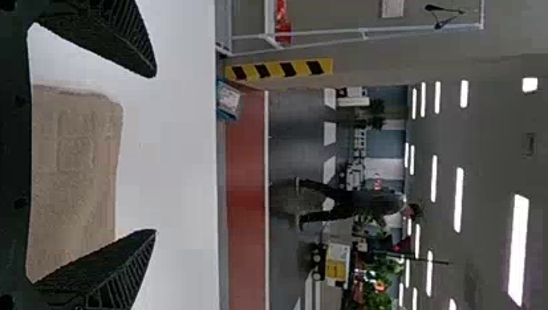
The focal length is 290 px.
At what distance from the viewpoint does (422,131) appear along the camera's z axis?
27.026 ft

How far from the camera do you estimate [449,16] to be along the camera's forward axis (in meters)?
1.62

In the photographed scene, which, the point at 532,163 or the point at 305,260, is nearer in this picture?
the point at 532,163

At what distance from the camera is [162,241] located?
38.8 cm

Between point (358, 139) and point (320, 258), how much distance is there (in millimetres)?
5594

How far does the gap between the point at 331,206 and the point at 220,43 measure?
21.430ft

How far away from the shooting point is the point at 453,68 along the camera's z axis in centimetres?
182.7

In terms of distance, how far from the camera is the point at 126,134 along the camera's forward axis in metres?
0.33

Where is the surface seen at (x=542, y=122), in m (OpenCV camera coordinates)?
(2.725, -0.331, 2.911)

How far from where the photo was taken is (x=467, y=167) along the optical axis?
5.15m

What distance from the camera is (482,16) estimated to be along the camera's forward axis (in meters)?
1.40

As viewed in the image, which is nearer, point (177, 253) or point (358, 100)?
point (177, 253)

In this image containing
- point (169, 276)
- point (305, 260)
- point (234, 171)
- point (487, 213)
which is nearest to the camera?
point (169, 276)

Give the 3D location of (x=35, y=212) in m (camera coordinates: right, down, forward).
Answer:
(-0.195, 0.047, 0.231)

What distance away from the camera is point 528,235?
308.6 cm

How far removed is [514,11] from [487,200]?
3.56 m

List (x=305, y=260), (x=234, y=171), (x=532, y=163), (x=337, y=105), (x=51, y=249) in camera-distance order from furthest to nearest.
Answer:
(x=337, y=105) > (x=305, y=260) > (x=532, y=163) > (x=234, y=171) > (x=51, y=249)

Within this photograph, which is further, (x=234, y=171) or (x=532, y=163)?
(x=532, y=163)

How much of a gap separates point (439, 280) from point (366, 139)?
4.85 meters

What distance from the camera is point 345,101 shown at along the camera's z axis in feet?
28.83

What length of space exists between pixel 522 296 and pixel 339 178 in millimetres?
6058

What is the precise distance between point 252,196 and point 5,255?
272.0cm

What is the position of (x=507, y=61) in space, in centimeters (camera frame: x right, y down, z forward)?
(135.7, -54.5, 165.8)
